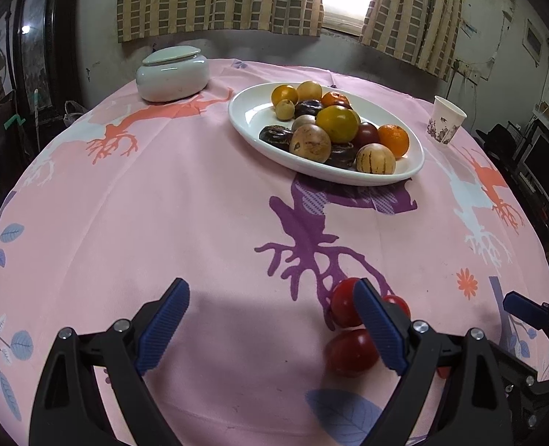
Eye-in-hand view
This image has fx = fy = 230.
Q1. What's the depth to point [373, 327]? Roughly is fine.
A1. Roughly 9 centimeters.

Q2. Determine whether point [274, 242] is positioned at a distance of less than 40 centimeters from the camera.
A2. yes

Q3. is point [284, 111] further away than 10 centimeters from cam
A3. yes

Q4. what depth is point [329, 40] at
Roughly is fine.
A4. Roughly 71 centimeters from the viewpoint.

